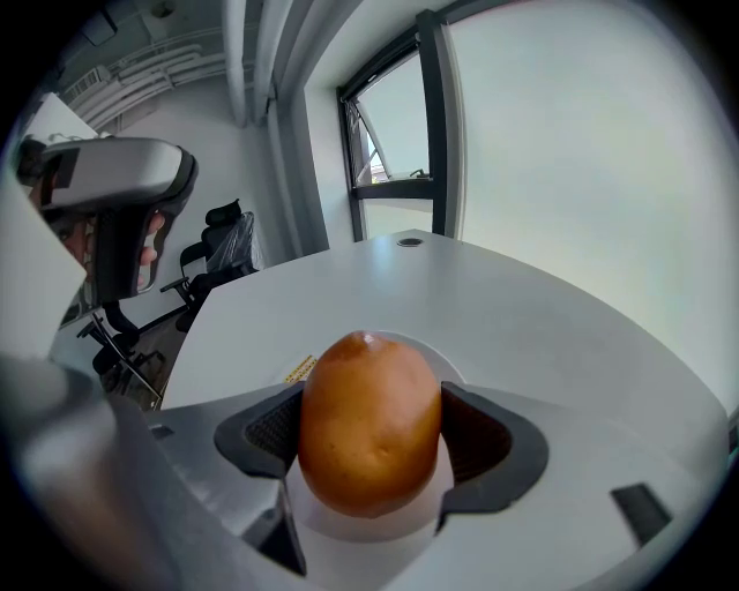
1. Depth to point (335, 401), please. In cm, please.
Somewhere near 7.2 cm.
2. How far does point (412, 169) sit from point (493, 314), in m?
That's roughly 1.262 m.
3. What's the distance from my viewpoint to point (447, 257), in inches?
12.9 in, roughly.
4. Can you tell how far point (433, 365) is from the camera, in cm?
Looks like 13.5 cm.
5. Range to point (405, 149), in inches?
38.1 in or so.
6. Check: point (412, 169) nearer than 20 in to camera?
No.
